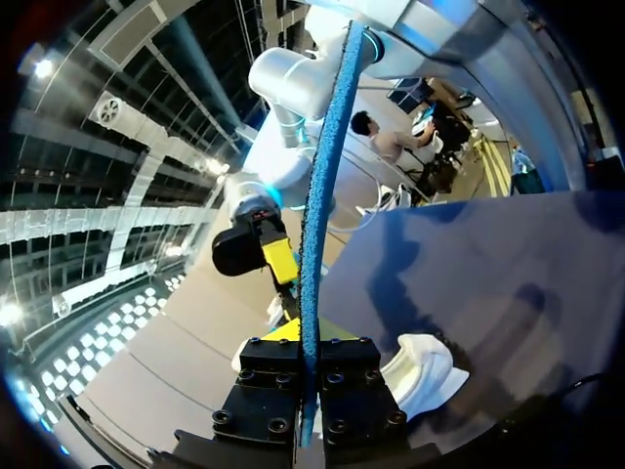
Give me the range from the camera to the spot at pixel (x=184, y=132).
It's roughly 4721 mm from the lens.
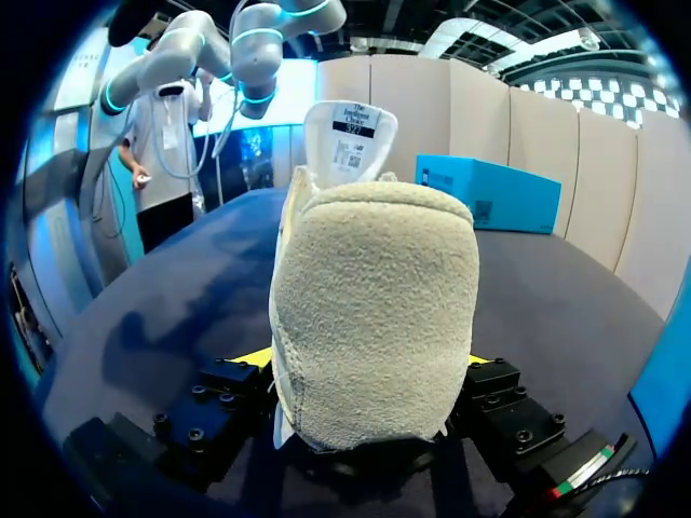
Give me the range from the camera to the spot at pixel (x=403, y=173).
It's roughly 1781 mm from the lens.
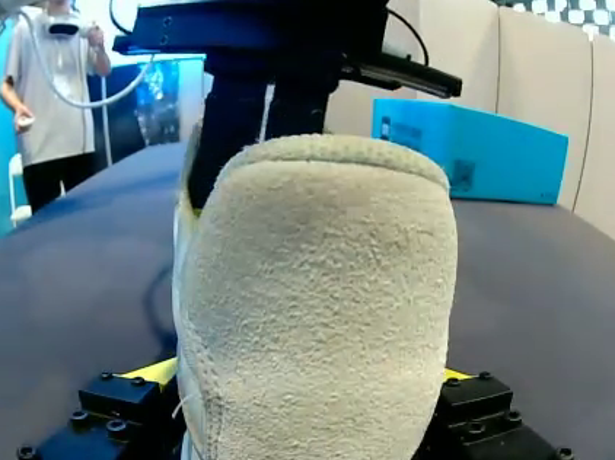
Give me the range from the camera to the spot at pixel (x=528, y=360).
It's roughly 144 mm from the lens.
